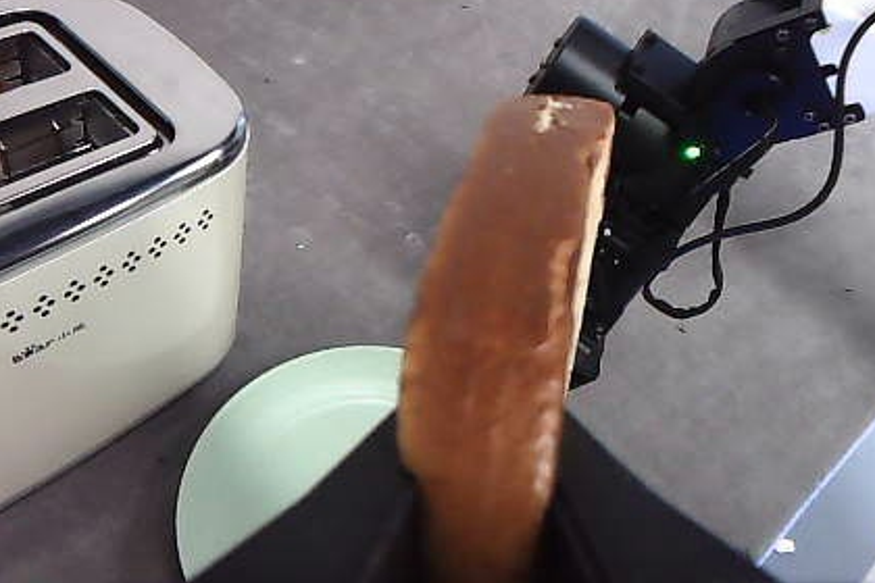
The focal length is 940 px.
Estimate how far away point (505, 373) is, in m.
0.09
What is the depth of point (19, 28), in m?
0.45
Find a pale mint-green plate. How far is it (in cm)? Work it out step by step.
Position in the image: (307, 411)
Endpoints: (178, 532), (374, 346)
Size in pixels = √((374 − 178)² + (532 − 346)²) = 270 px
Physical size ≈ 15.4 cm
Distance from the camera = focal length × physical size ÷ size in pixels = 940 × 15.4 ÷ 270 = 53.6 cm
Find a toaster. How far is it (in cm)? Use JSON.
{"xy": [15, 282], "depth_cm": 36.7}
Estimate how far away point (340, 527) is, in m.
0.09
